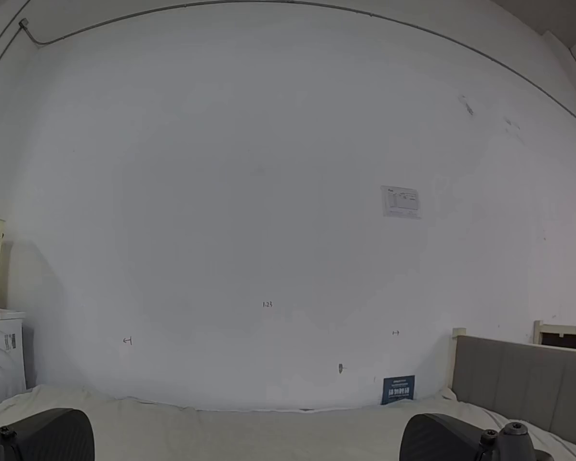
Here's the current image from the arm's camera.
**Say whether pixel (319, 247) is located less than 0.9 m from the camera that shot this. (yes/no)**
No.

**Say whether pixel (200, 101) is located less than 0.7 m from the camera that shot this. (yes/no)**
No.

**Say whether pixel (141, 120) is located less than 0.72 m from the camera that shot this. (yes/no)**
No.

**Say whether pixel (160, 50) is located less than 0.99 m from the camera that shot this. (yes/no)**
No.

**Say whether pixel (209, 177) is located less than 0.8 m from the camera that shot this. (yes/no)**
No.

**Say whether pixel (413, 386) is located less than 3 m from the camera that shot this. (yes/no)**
Yes.

